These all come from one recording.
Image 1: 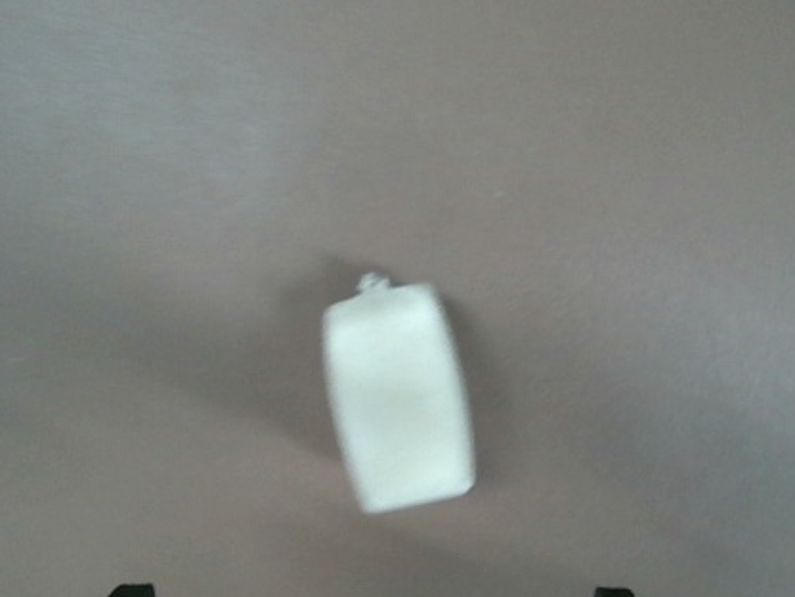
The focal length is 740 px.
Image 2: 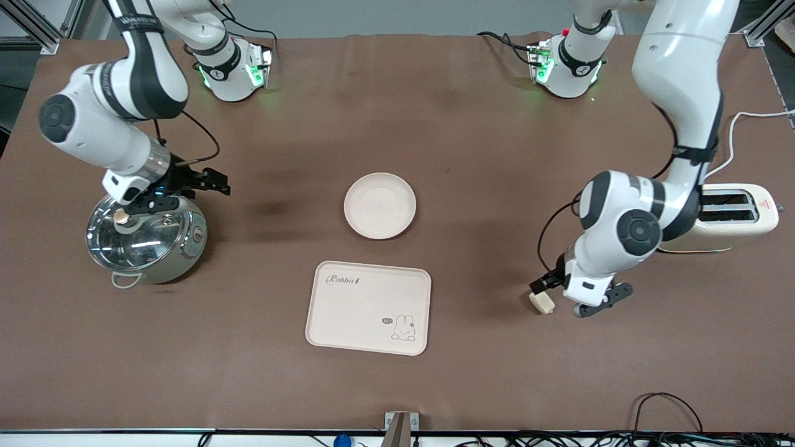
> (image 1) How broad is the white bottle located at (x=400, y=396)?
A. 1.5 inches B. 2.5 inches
A. 1.5 inches
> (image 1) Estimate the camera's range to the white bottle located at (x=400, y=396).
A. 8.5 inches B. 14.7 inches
A. 8.5 inches
